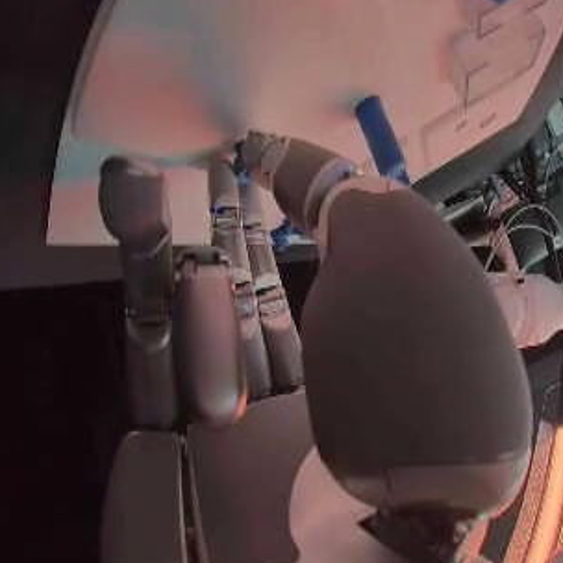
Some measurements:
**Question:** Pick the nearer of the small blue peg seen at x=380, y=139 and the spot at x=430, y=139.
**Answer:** The small blue peg seen at x=380, y=139.

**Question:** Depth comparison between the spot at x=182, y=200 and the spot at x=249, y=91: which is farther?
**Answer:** The spot at x=182, y=200.

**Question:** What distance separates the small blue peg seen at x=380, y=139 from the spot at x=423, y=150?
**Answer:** 6.3 inches.

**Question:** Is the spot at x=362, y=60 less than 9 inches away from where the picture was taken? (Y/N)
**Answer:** Y.

